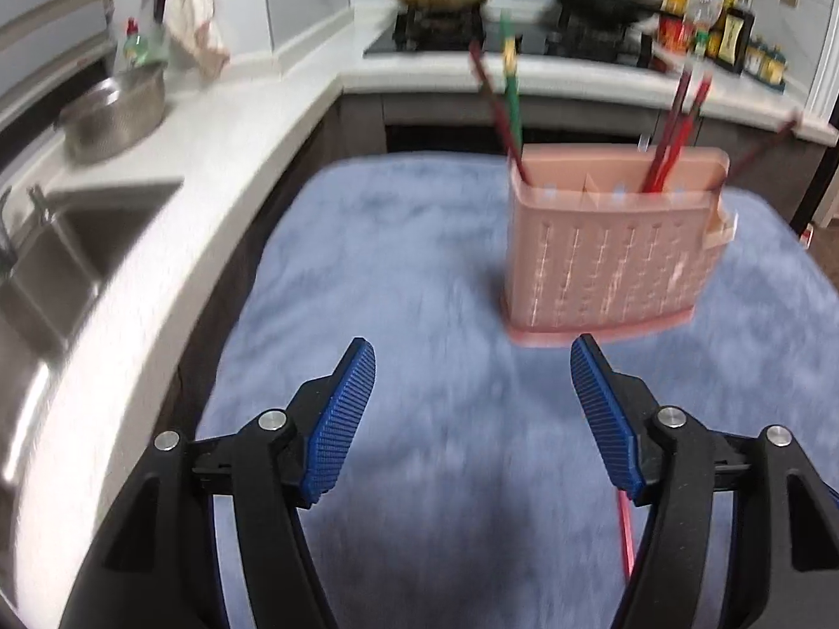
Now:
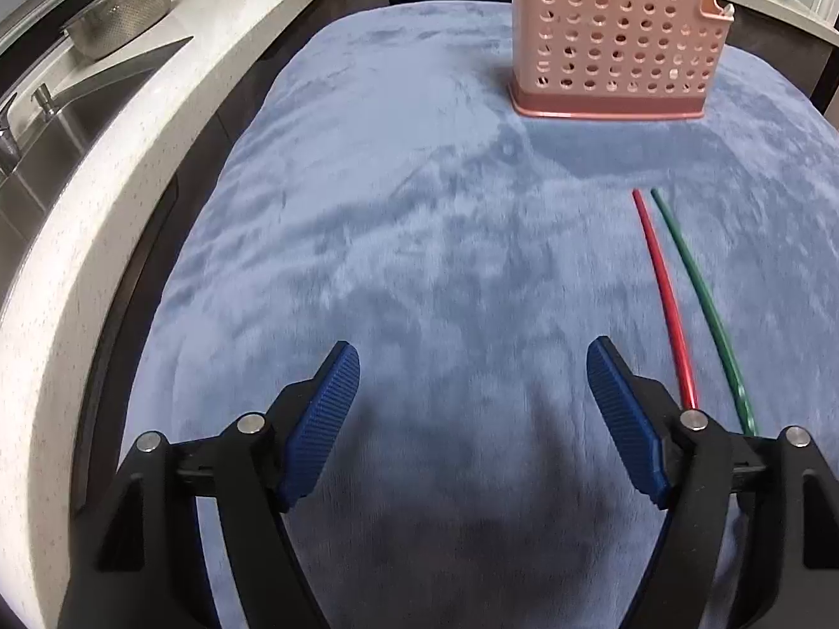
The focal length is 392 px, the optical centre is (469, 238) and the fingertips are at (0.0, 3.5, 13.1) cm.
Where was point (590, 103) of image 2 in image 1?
[580, 326]
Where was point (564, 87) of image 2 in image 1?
[557, 313]
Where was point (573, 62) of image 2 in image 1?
[567, 295]
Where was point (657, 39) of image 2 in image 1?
[653, 270]
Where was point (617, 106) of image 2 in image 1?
[607, 326]
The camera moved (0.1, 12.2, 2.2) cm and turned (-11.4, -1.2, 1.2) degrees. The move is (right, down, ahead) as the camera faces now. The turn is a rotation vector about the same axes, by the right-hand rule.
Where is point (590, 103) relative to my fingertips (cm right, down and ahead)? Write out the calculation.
Match in image 1: (580, 326)
Lens distortion: too large to triangulate
Estimated depth ≈ 29.7 cm
Right of the camera ≈ 9.9 cm
Down from the camera ≈ -11.1 cm
From the fingertips = (right, down, depth) − fingertips = (9.9, -11.1, 29.7) − (0.0, 3.5, 13.1) = (9.9, -14.6, 16.6) cm
Between the fingers? no
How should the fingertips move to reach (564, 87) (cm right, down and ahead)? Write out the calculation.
Match in image 1: (557, 313)
Lens distortion: too large to triangulate
Estimated depth ≈ 28.8 cm
Right of the camera ≈ 7.5 cm
Down from the camera ≈ -12.0 cm
From the fingertips = (right, down, depth) − fingertips = (7.5, -12.0, 28.8) − (0.0, 3.5, 13.1) = (7.5, -15.5, 15.7) cm
Between the fingers? no
